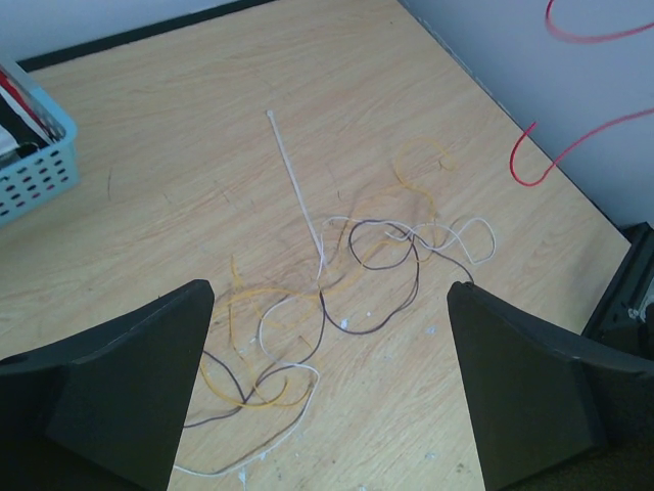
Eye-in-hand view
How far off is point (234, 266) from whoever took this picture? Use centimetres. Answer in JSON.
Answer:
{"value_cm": 44.7}
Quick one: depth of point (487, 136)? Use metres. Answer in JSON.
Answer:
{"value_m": 0.687}
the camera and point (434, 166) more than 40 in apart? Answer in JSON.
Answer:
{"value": false}
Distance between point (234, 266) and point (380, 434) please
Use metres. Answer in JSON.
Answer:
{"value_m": 0.241}
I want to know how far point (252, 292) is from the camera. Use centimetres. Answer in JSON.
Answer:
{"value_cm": 44.1}
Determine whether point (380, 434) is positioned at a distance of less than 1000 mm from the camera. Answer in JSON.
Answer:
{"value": true}
